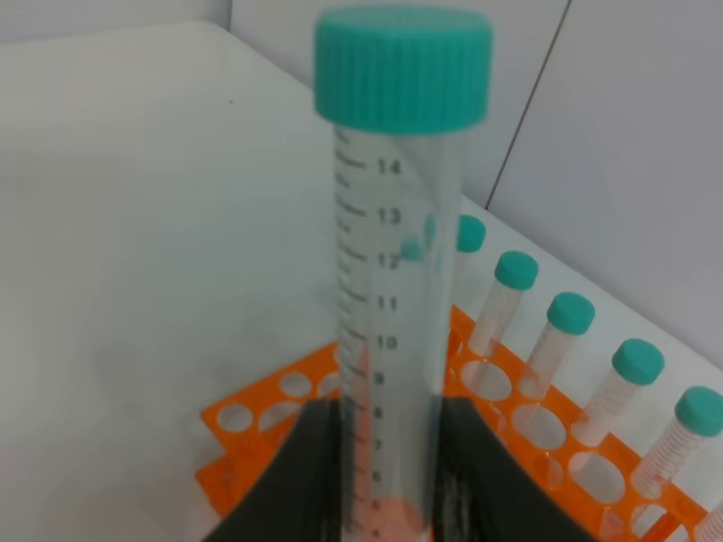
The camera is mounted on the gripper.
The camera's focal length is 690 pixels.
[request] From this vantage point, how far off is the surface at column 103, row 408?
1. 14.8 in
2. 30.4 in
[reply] 1. 14.8 in
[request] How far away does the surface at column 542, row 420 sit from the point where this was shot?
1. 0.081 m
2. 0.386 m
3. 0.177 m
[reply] 2. 0.386 m
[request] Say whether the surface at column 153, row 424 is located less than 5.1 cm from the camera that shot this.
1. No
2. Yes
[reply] 1. No
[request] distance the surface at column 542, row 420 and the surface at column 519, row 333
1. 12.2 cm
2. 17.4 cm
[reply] 1. 12.2 cm
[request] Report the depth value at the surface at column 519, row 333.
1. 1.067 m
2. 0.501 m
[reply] 2. 0.501 m
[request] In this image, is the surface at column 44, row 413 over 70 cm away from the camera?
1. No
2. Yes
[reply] 1. No
